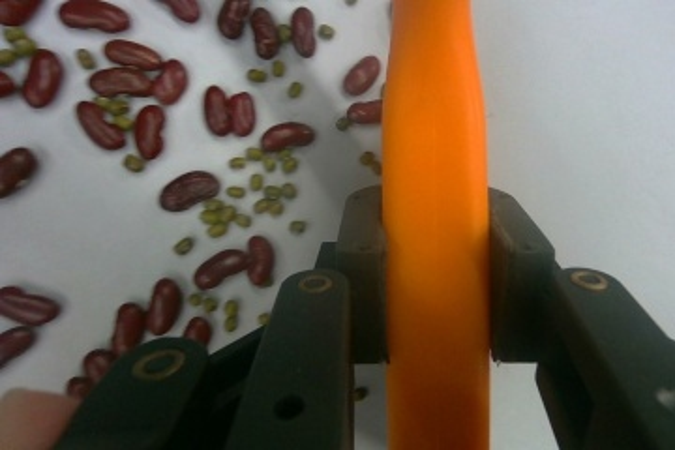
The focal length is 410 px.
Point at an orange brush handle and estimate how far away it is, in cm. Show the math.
Pixel: (434, 124)
Edges: (385, 225), (486, 224)
Span in pixels = √((486 - 385)² + (225 - 224)²) = 101 px
Real span ≈ 1.7 cm
Depth = focal length · real span / span in pixels = 410 · 1.7 / 101 = 6.9 cm
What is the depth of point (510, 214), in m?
0.08
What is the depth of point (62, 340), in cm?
11.2
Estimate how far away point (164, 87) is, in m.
0.12
